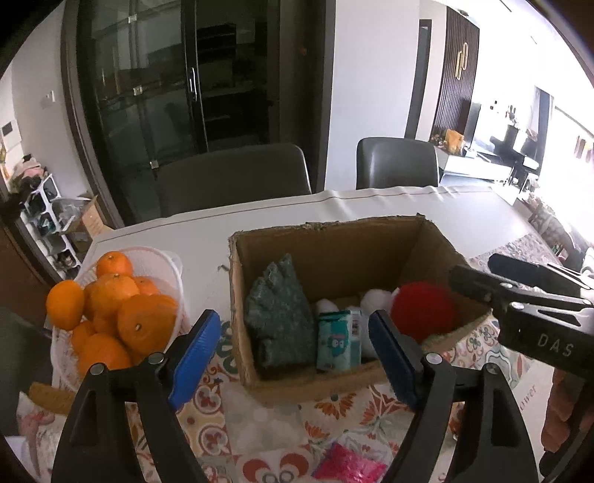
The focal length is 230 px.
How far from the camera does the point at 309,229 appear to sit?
229mm

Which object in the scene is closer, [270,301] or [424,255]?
[270,301]

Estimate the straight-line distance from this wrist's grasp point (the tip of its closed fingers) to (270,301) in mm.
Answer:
82

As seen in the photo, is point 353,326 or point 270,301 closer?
point 270,301

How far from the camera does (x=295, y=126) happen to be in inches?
54.21

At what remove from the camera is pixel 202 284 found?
0.359 m

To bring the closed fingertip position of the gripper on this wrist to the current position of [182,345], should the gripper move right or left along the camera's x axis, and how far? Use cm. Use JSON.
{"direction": "left", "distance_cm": 4.6}

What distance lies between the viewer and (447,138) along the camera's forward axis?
1.998 meters

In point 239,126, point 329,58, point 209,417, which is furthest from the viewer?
point 239,126

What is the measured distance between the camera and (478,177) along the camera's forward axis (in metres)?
2.208

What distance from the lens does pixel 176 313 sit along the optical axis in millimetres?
240

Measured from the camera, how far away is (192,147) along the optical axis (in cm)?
118.5

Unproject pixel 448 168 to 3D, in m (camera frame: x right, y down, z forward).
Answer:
(1.758, -0.962, 2.047)

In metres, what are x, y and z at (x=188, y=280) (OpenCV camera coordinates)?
(-0.184, 0.048, 0.366)

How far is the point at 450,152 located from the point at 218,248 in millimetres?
2748

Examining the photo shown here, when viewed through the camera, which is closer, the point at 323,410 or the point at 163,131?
the point at 323,410

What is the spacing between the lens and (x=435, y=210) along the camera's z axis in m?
0.530

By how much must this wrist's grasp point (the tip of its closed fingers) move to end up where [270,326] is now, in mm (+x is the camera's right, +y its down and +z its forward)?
(-22, 33, 73)

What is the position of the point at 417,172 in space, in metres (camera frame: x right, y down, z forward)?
(0.422, -0.275, 0.665)

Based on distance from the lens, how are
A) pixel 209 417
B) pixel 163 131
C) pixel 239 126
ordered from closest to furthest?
pixel 209 417
pixel 163 131
pixel 239 126

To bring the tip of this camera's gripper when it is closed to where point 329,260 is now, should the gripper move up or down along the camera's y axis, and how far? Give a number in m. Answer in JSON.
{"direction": "up", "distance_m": 0.026}

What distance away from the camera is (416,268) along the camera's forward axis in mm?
281

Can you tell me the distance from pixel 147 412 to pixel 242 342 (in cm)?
11.2

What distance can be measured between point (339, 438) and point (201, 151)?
1.445m

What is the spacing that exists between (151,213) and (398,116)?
73.27 inches

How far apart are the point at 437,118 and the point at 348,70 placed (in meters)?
1.839
